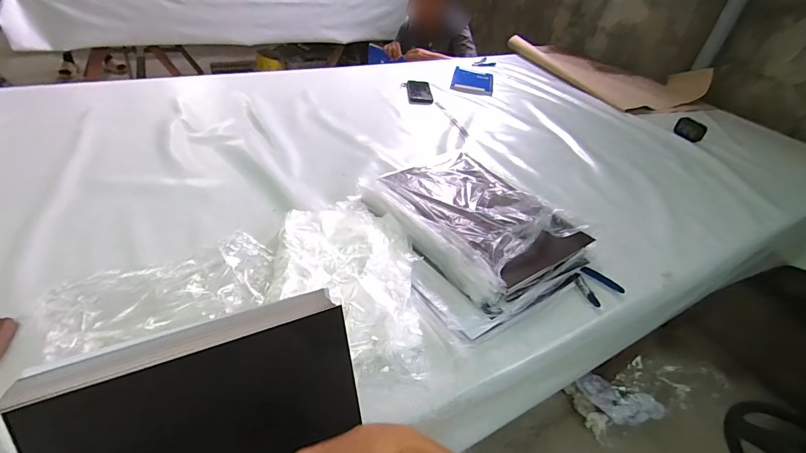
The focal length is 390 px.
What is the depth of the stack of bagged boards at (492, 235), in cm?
75.7
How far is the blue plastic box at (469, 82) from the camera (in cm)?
150.3
